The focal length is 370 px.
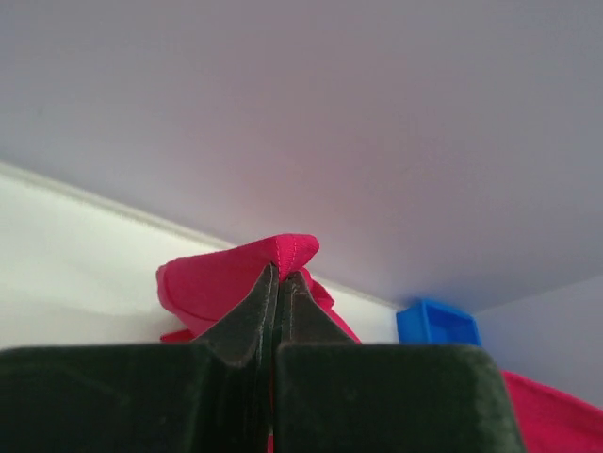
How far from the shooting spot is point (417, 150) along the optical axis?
479mm

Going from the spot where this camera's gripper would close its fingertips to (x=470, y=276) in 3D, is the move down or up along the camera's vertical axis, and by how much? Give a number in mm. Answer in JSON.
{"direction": "down", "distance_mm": 76}

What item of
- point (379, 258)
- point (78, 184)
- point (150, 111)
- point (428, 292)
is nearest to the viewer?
point (150, 111)

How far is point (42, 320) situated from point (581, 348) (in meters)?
0.939

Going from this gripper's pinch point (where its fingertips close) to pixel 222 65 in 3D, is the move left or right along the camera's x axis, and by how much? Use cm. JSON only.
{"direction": "left", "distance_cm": 7.9}

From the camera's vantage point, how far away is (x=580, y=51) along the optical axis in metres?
0.368

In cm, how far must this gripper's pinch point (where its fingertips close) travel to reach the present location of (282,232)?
50.3

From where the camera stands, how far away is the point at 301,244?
143 millimetres

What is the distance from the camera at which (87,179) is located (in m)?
0.545

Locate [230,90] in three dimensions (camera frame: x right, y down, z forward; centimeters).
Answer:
(-8.2, -15.7, 41.1)

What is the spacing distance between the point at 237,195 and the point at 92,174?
0.695 ft

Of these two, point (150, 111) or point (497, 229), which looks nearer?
point (150, 111)

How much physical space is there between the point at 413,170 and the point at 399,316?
454 mm

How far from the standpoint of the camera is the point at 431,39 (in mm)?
358

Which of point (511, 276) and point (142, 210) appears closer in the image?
point (142, 210)

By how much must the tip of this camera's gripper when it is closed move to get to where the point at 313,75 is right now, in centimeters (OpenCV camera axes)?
(1.6, -18.4, 24.5)

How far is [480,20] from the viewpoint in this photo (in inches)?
13.51

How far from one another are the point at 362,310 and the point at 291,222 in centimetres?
31.2

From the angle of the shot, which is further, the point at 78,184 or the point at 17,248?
the point at 78,184

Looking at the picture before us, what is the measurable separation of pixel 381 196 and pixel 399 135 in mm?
121

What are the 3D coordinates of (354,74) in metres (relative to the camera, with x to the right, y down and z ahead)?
(0.054, -0.167, 0.391)

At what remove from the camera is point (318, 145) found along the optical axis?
0.477m

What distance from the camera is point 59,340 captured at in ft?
1.533

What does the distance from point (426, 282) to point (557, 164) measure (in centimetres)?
37.4

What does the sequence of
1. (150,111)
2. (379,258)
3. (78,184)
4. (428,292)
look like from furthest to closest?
(428,292) > (379,258) > (78,184) > (150,111)

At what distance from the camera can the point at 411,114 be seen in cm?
43.2

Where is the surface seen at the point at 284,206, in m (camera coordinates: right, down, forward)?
(-0.032, -0.039, 0.587)
